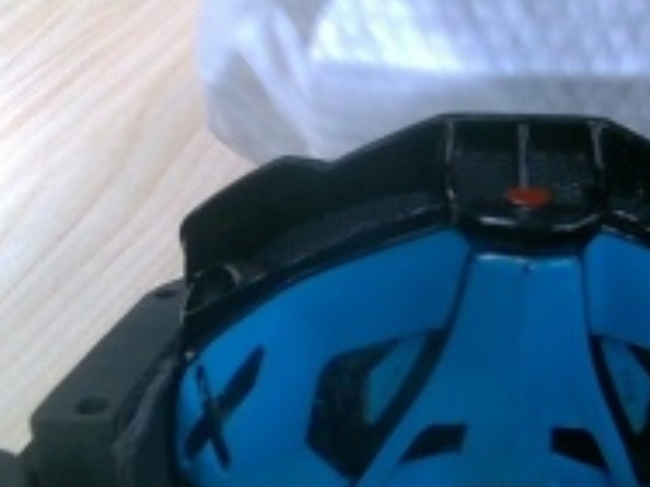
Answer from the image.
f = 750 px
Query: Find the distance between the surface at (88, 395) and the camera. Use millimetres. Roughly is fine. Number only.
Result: 73
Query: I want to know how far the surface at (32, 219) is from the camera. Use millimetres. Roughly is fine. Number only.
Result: 273
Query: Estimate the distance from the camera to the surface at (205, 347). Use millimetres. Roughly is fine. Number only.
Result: 76
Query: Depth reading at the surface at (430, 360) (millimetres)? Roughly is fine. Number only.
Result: 68
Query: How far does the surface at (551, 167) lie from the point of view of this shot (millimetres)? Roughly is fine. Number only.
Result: 68
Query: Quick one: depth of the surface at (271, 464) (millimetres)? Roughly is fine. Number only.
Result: 74
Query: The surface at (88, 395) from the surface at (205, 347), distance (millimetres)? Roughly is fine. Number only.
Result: 12
